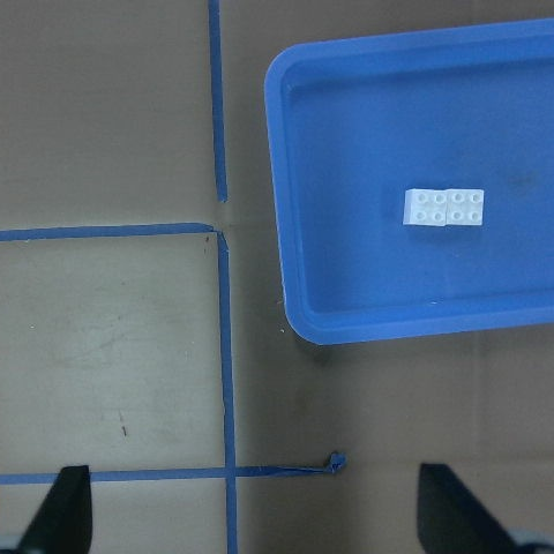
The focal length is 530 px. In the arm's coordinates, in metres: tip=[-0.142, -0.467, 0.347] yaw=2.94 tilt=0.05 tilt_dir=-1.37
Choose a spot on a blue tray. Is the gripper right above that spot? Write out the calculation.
Blue tray: pixel (375, 118)
Going straight down, the gripper lands at: (235, 315)
Gap right in the picture ~ 0.132 m
Gap up in the picture ~ 0.184 m
Picture right, in the arm's axes = (cos(yaw), sin(yaw)) = (cos(2.94), sin(2.94)) = (-0.980, 0.200)
Picture up, in the arm's axes = (-sin(yaw), cos(yaw)) = (-0.200, -0.980)
Move = gap right * picture right + gap up * picture up = 0.132 * (-0.980, 0.200) + 0.184 * (-0.200, -0.980) = (-0.166, -0.154) m
Goal = tip + move = (-0.142, -0.467) + (-0.166, -0.154) = (-0.308, -0.621) m
Distance to move = sqrt((-0.166)**2 + (-0.154)**2) = 0.226 m
Lined up (within 0.02 m)? 0.226 >= 0.02, so no
